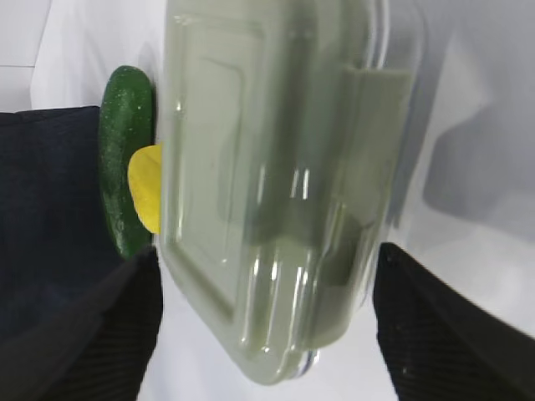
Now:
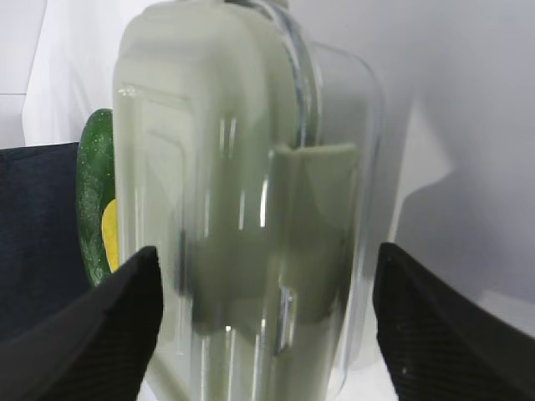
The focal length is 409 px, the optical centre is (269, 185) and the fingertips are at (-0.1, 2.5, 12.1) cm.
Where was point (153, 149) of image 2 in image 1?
[208, 75]
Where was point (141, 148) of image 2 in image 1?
[194, 76]
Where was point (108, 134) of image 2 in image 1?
[131, 89]
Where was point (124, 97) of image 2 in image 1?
[178, 24]
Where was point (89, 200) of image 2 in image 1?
[111, 155]
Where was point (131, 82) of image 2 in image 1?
[188, 10]
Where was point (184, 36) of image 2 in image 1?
out of view
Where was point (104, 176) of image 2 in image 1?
[127, 131]
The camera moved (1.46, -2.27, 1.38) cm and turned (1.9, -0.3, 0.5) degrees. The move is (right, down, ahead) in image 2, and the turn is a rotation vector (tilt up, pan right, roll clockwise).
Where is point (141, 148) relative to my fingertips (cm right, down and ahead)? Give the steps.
Match in image 1: (194, 76)
Lens distortion: small
Without the rotation = (194, 76) rotated by (-1.9, 0.3, -0.5) degrees = (196, 91)
Shift in y = 91 - 148 = -57 px
Pixels from centre = 91 - 185 = -94 px
Depth = (focal length * move down - pixels from centre * move ahead) / shift = (409 * (-2.27) - (-94) * 1.38) / (-57) = (-928.43 - (-129.72)) / (-57) = -798.71 / (-57) = 14.0 cm
Right of the camera = (x - centre x) * depth / focal length = (141 - 269) * 14.0 / 409 = -4.4 cm
Down from the camera = (y - centre y) * depth / focal length = (148 - 185) * 14.0 / 409 = -1.3 cm
From the fingertips = (right, down, depth) - fingertips = (-4.4, -1.3, 14.0) - (-0.1, 2.5, 12.1) = (-4.3, -3.8, 1.9) cm
If I closed now, would that point be between the fingertips? no
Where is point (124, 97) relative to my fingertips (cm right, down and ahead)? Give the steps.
Match in image 1: (178, 24)
Lens distortion: small
Without the rotation = (178, 24) rotated by (-1.9, 0.3, -0.5) degrees = (180, 40)
Shift in y = 40 - 97 = -57 px
Pixels from centre = 40 - 185 = -145 px
Depth = (focal length * move down - pixels from centre * move ahead) / shift = (409 * (-2.27) - (-145) * 1.38) / (-57) = (-928.43 - (-200.1)) / (-57) = -728.33 / (-57) = 12.8 cm
Right of the camera = (x - centre x) * depth / focal length = (124 - 269) * 12.8 / 409 = -4.5 cm
Down from the camera = (y - centre y) * depth / focal length = (97 - 185) * 12.8 / 409 = -2.8 cm
From the fingertips = (right, down, depth) - fingertips = (-4.5, -2.8, 12.8) - (-0.1, 2.5, 12.1) = (-4.4, -5.3, 0.7) cm
If I closed now, would that point be between the fingertips? no
